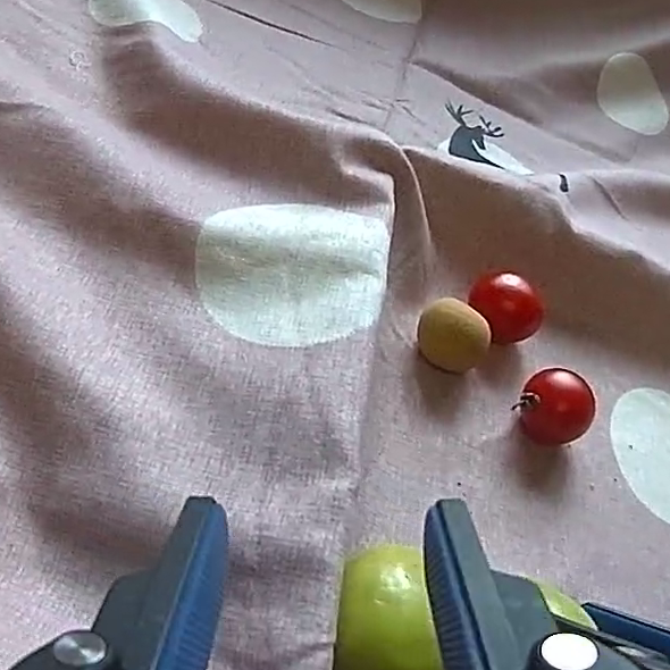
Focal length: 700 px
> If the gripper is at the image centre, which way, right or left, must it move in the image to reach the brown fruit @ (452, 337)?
Right.
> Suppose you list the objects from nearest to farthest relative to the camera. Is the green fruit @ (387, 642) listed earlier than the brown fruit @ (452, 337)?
Yes.
